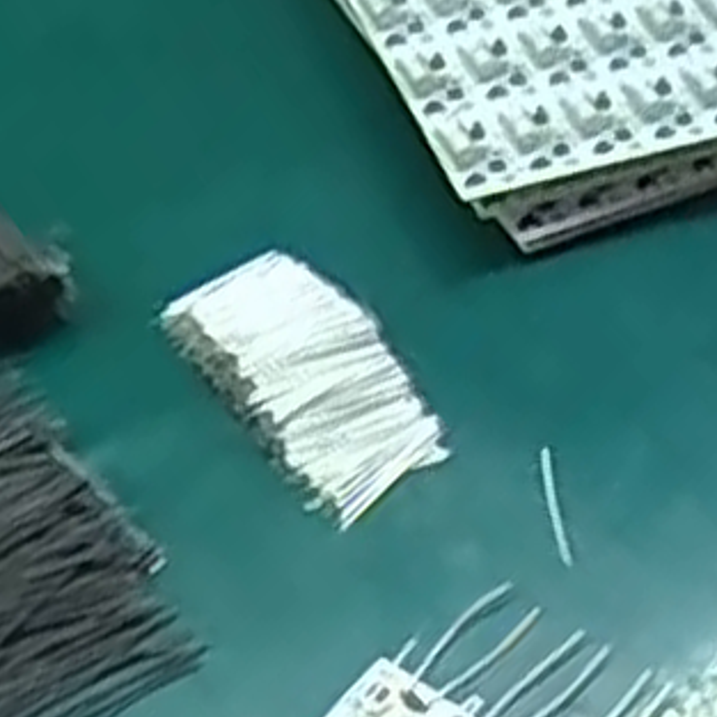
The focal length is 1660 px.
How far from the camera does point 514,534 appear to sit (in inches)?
18.68

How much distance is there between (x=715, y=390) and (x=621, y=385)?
1.18 inches

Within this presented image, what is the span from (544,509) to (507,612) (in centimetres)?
3.8

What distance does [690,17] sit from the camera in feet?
1.916

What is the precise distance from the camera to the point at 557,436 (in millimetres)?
498

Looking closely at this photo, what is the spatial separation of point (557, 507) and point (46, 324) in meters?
0.166

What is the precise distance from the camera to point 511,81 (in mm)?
561

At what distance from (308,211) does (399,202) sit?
0.102 ft

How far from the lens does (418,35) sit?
57.5cm

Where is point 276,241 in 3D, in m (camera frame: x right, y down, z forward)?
(-0.026, -0.038, 0.552)

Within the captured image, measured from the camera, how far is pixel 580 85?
1.840 feet

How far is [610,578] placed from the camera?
0.464 meters

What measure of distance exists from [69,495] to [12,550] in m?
0.022

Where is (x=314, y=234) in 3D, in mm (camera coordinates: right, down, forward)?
(-14, -40, 552)

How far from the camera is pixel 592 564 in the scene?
469 millimetres

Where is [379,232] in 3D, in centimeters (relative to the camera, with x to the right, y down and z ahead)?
(0.7, -4.0, 54.6)

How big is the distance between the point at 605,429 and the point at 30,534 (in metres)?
0.170

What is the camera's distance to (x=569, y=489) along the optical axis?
1.591 ft
